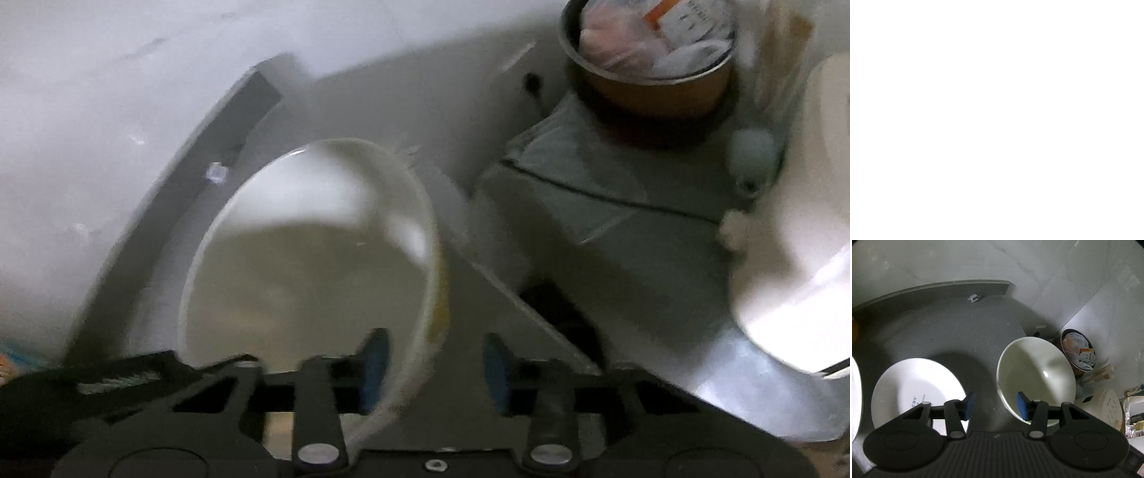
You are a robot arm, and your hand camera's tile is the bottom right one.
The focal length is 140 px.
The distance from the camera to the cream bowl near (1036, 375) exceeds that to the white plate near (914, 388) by 4 cm.
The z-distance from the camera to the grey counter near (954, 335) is 28 cm.
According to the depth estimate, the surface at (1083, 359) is 52 cm from the camera.
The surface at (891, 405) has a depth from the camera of 17 cm.
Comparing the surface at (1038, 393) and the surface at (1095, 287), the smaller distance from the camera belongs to the surface at (1038, 393).
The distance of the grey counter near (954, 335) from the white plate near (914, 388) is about 14 cm.
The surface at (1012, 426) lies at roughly 23 cm from the camera.
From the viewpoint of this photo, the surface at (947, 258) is 22 cm away.
